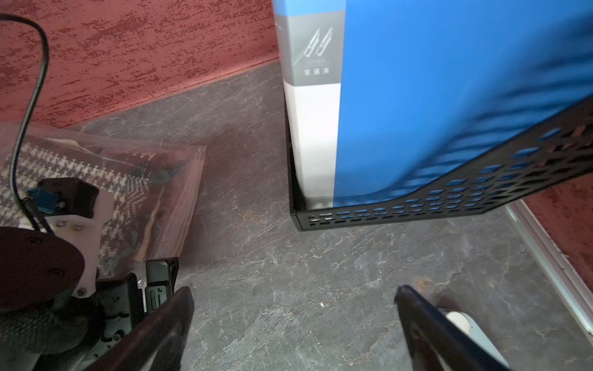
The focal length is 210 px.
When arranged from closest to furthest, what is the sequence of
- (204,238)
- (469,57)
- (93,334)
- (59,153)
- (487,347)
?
(469,57) → (93,334) → (487,347) → (204,238) → (59,153)

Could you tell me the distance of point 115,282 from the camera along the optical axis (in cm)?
18.5

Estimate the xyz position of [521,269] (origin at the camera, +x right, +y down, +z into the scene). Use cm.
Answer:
(28.7, 10.2, 26.1)

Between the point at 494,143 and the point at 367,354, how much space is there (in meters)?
0.249

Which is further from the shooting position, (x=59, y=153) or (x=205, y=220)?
(x=59, y=153)

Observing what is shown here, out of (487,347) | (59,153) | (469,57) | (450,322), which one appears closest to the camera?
(450,322)

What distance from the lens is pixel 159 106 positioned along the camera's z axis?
45.0 centimetres

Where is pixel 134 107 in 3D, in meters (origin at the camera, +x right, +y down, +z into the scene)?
(-0.350, -0.156, 0.459)

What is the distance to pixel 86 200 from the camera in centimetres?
18.6

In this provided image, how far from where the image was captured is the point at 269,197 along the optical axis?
34.0 cm

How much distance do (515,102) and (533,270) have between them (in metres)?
0.227

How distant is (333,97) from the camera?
6.41 inches

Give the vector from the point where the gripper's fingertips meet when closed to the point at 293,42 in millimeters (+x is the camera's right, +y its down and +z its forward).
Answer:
(0, -137, 42)

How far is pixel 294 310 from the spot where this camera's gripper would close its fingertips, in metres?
0.207

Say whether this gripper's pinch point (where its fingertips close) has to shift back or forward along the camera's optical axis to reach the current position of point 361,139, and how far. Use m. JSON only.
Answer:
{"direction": "forward", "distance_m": 0.095}

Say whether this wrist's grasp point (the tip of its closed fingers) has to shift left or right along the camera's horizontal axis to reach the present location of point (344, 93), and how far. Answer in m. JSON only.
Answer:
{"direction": "right", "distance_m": 0.039}

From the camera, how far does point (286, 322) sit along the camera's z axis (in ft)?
0.883

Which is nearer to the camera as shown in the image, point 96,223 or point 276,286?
point 96,223

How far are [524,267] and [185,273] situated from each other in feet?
1.493

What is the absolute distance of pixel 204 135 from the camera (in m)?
0.405

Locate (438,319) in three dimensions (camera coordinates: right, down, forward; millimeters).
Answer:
(52, 45, 74)

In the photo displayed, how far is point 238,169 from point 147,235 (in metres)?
0.174

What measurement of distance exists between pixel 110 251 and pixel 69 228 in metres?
0.171

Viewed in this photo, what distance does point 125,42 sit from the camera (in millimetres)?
376

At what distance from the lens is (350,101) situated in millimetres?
165

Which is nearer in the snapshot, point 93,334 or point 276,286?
point 93,334

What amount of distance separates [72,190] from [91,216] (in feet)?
0.085
